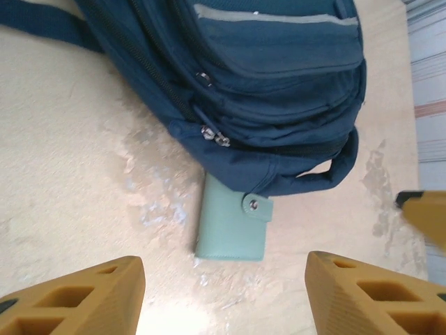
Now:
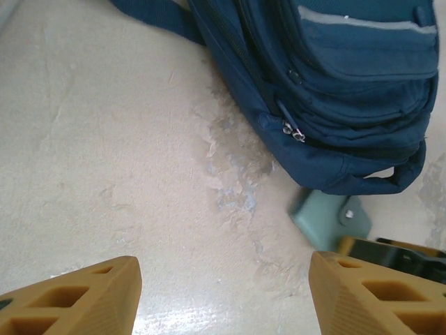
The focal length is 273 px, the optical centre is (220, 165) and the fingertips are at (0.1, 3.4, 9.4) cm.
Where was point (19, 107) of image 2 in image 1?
out of view
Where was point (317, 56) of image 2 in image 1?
[221, 55]
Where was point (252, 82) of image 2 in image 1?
[159, 89]
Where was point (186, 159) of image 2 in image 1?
[99, 178]
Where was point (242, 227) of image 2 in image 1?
[173, 242]
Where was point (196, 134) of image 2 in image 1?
[109, 150]
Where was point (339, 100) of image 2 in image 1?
[259, 99]
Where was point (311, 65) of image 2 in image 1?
[219, 65]
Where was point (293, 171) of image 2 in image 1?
[221, 177]
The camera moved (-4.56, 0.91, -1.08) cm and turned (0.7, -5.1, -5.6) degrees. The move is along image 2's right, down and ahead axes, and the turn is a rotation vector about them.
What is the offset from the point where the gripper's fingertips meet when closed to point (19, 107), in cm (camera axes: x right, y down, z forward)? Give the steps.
In image 1: out of view, so can't triangulate
Depth by eye ≈ 16.7 cm
Right of the camera ≈ -12.5 cm
Down from the camera ≈ -3.6 cm
From the fingertips = (right, down, depth) − fingertips = (-12.5, -3.6, 16.7) − (0.1, 3.4, 9.4) = (-12.6, -7.0, 7.3) cm
Between the fingers? no
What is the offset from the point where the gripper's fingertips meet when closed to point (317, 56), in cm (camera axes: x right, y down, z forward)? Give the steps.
In image 1: (221, 55)
Lens distortion: small
Corrected for the turn = (221, 55) rotated by (-0.7, 5.1, 5.6) degrees = (256, 60)
Disparity in x = 256 − 317 = -61 px
Pixels from centre = 256 − 220 = 36 px
Depth = (focal length × move right − pixels from centre × move ahead) ÷ disparity = (273 × (-4.56) − 36 × (-1.08)) ÷ (-61) = (-1244.88 − (-38.88)) ÷ (-61) = -1206 ÷ (-61) = 19.8 cm
Right of the camera ≈ 7.1 cm
Down from the camera ≈ -8.0 cm
From the fingertips = (right, down, depth) − fingertips = (7.1, -8.0, 19.8) − (0.1, 3.4, 9.4) = (7.0, -11.4, 10.4) cm
Between the fingers? no
